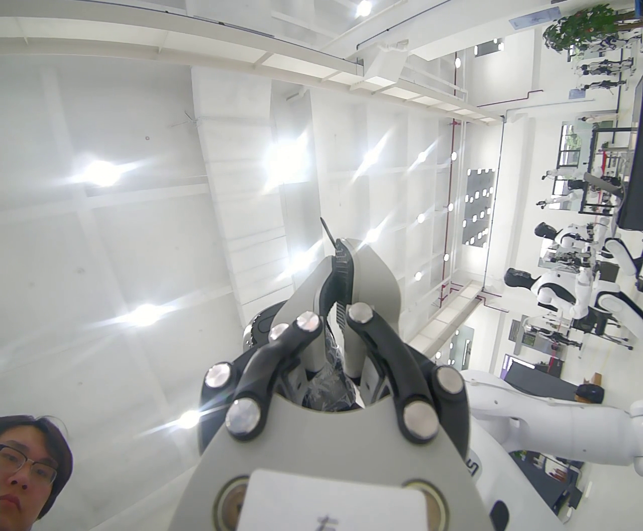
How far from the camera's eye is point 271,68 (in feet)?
13.204

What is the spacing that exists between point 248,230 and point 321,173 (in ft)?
7.469

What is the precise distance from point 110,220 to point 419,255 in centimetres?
884.9

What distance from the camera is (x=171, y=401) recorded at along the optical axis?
4.146 meters

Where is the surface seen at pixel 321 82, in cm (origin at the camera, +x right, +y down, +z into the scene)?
(-7.0, -341.1, 481.4)

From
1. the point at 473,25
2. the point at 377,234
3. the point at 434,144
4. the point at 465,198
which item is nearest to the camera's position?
the point at 473,25

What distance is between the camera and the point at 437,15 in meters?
4.817

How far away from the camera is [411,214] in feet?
27.490

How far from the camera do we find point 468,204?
10553 millimetres

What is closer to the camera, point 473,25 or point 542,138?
point 473,25

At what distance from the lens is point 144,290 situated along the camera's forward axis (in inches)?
148.83

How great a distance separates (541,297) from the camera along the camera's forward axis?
2.070 meters

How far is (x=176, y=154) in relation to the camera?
386.5 centimetres

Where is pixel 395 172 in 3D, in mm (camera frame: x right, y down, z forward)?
(2160, -2397, 7408)

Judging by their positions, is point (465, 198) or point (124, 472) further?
point (465, 198)

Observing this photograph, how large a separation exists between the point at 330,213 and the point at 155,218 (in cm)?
365.4

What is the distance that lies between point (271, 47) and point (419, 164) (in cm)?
615.6
